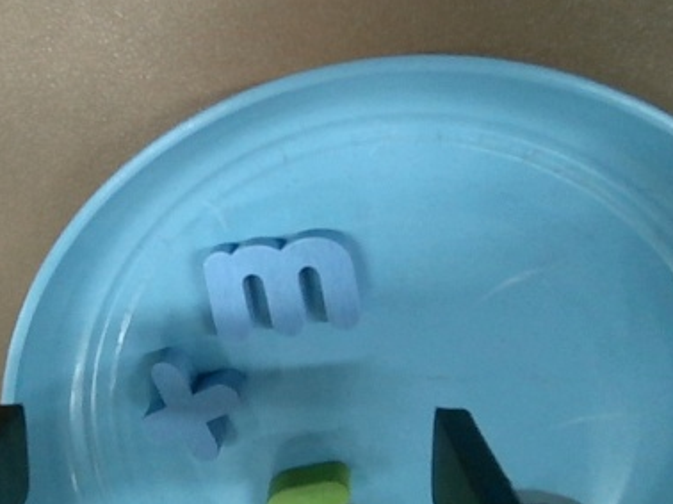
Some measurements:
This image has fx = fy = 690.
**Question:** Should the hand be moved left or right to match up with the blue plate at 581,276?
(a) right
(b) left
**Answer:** a

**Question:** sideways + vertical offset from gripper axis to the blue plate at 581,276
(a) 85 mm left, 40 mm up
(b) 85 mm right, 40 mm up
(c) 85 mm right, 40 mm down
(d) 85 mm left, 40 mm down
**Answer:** b

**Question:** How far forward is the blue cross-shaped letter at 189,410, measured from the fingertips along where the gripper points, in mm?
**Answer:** 14 mm

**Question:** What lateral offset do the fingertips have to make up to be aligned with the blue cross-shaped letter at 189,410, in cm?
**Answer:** 1.1 cm left

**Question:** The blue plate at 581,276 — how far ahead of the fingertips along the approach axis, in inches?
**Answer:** 0.2 in

